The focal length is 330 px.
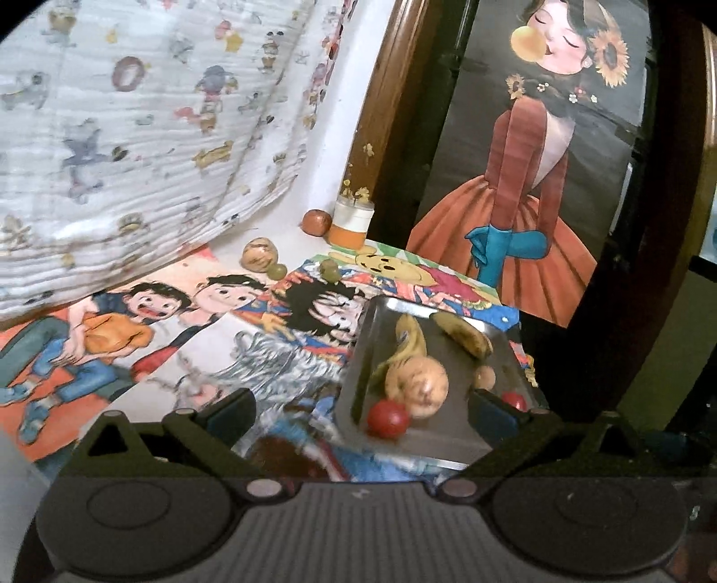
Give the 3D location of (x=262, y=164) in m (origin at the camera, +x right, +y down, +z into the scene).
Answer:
(-0.161, -0.235, 0.491)

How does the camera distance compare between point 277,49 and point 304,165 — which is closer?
point 277,49

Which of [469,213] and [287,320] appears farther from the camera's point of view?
[469,213]

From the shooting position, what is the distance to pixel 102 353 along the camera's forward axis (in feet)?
0.74

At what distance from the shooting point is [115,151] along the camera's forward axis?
8.66 inches

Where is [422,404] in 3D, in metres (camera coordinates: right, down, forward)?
(0.051, 0.078, 0.261)

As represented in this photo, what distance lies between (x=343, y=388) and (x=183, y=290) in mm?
240

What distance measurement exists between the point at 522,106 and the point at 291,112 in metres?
0.71

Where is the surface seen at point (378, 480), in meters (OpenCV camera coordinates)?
(0.012, 0.120, 0.211)

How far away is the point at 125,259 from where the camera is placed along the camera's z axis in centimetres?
28.6

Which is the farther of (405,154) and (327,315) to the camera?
(405,154)

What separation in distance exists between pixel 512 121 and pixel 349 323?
823mm

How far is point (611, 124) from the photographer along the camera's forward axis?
695 millimetres

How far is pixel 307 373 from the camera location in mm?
302

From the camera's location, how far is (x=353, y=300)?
0.48 m

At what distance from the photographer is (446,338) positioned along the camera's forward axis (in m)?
0.45

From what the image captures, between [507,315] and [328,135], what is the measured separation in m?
0.58

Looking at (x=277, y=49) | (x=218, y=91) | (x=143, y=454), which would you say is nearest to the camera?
(x=143, y=454)

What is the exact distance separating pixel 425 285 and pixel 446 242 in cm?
41.3

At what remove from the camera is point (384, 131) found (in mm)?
702

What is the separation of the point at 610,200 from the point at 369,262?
81.4 cm

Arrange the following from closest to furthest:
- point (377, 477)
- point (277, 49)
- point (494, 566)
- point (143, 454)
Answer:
point (494, 566) → point (143, 454) → point (377, 477) → point (277, 49)

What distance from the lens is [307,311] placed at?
16.30 inches
